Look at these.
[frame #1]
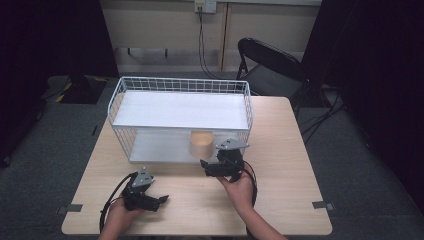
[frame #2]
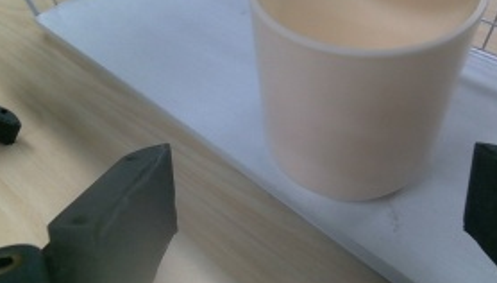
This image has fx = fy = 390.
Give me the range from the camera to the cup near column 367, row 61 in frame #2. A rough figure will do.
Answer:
~11 cm
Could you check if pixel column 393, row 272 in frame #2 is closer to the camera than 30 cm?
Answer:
Yes
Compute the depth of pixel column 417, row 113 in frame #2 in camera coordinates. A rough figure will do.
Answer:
~13 cm
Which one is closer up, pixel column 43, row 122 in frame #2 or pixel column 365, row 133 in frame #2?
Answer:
Pixel column 365, row 133 in frame #2
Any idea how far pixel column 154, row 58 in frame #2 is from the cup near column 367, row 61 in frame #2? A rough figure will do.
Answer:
~18 cm
